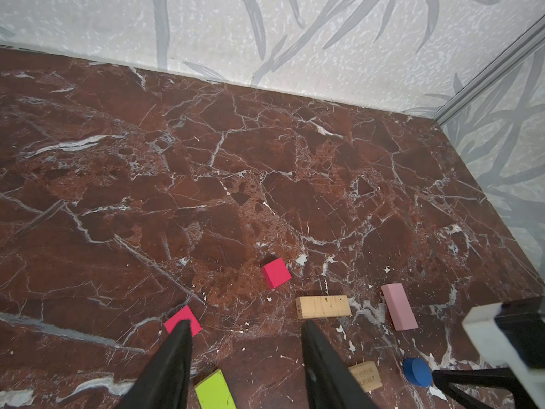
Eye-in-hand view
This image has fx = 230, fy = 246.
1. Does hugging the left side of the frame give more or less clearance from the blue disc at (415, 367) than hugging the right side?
more
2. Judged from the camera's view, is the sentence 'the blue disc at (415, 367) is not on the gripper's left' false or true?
true
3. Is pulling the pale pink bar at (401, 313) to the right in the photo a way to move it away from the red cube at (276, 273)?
yes
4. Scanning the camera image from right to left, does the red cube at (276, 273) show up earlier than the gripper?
yes
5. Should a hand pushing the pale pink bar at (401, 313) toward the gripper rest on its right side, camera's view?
yes
